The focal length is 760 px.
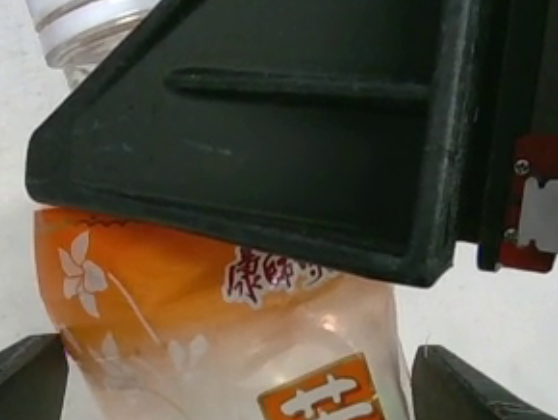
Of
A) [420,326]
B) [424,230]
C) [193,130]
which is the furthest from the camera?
[420,326]

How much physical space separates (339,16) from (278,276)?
0.041 m

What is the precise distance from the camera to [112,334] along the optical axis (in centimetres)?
12.9

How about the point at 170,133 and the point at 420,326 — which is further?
the point at 420,326

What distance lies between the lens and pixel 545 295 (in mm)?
478

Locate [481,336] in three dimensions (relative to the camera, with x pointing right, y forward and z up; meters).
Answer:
(0.118, 0.439, -0.074)

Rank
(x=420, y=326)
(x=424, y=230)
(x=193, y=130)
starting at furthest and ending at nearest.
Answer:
(x=420, y=326) → (x=193, y=130) → (x=424, y=230)

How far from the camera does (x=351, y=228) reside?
0.354ft

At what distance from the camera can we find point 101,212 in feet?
0.420

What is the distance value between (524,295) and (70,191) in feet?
1.274

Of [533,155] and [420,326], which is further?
[420,326]

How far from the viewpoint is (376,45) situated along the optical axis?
4.33 inches

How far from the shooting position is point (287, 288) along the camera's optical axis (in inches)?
4.89

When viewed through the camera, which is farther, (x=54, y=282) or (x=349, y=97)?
(x=54, y=282)

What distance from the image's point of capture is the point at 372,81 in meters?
0.106

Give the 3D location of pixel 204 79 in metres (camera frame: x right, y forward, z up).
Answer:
(-0.011, 0.118, 0.020)

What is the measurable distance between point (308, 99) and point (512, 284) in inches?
15.10

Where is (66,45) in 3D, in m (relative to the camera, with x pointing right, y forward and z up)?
(-0.039, 0.139, 0.030)

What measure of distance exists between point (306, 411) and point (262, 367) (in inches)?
0.42

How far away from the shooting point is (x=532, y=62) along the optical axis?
108 millimetres

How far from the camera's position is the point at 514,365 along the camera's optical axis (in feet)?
1.474

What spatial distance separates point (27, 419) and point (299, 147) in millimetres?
66

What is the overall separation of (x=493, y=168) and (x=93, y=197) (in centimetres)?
6.5
